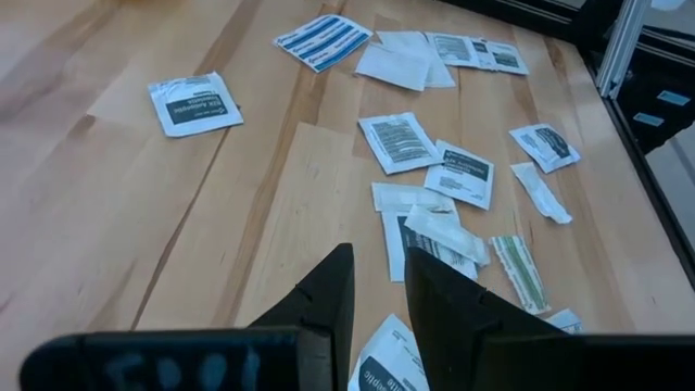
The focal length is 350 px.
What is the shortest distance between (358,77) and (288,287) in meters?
0.200

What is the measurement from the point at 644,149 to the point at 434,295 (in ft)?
2.168

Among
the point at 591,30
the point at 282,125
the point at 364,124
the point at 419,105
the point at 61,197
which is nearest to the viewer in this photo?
the point at 61,197

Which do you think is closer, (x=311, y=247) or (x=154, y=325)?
(x=154, y=325)

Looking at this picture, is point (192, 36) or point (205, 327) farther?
point (192, 36)

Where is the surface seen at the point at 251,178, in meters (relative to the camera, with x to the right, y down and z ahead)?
(-0.063, -0.013, 0.224)

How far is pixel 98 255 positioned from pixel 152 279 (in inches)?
1.19

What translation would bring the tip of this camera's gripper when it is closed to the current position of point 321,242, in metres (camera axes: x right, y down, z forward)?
(-0.027, 0.007, 0.100)

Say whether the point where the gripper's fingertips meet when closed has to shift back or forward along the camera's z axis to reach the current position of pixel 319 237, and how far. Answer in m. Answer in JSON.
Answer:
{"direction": "forward", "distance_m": 0.102}

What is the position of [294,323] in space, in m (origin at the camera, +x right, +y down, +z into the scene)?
(-0.010, 0.022, 0.061)

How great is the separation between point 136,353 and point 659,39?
0.661 m

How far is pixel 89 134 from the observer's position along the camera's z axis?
0.701 ft

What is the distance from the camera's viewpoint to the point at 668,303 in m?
0.246

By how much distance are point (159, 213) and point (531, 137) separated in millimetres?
304

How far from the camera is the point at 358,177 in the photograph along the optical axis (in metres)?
0.246

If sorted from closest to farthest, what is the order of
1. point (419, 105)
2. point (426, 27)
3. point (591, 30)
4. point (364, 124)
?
point (364, 124) → point (419, 105) → point (426, 27) → point (591, 30)

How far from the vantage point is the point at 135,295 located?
6.68 inches

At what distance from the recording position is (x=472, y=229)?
0.798ft

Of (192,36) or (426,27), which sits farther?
(426,27)

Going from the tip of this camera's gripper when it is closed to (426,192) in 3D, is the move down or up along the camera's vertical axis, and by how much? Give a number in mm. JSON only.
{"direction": "up", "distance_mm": 23}

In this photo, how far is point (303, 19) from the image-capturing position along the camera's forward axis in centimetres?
34.2

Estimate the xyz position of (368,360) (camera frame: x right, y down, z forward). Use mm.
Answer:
(9, 82, 178)

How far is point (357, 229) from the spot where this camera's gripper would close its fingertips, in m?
0.112

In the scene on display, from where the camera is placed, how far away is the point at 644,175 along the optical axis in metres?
0.329

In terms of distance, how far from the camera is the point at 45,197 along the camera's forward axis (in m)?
0.186

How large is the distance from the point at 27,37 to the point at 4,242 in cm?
16.6

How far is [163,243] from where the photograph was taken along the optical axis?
0.613 ft
